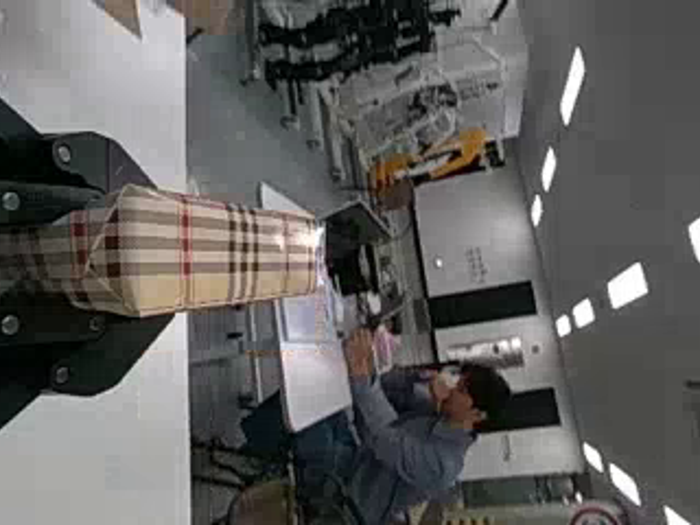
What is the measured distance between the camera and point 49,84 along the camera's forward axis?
442 mm

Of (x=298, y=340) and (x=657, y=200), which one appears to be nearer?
(x=298, y=340)

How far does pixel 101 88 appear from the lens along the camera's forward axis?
1.679 feet

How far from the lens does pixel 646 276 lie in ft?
12.673

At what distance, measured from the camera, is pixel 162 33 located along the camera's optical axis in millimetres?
653

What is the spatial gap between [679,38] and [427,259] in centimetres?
504.9

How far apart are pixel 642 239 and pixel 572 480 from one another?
4284 mm

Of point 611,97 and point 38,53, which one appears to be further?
point 611,97

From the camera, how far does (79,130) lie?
18.51 inches

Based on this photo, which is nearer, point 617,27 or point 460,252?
point 617,27

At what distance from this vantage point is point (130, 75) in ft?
1.848

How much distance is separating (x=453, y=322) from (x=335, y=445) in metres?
5.906

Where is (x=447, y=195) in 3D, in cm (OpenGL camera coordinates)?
(161.8, 110.7, -783.0)

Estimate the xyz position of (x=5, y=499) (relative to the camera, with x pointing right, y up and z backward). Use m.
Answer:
(-0.239, -0.165, -0.335)

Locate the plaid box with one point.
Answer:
[224, 252]

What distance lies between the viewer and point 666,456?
390.1cm

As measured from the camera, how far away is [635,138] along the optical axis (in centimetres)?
374.3

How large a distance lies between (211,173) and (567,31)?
14.552 ft
